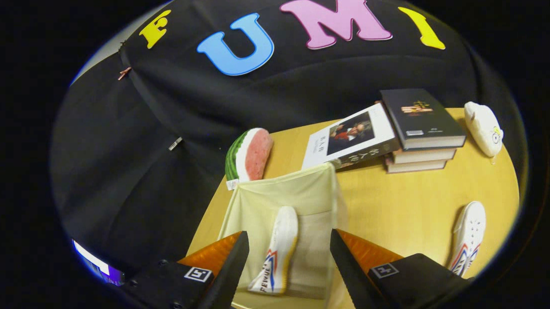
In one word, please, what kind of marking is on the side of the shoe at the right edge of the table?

Stripes

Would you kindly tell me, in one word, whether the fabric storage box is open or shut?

Open

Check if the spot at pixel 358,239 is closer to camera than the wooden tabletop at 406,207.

Yes

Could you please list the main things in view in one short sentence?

There are white shoes, a fabric box, some books, a watermelon-slice toy and colourful letters around a wooden table.

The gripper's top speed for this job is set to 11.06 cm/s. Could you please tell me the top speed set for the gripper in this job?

11.06 cm/s

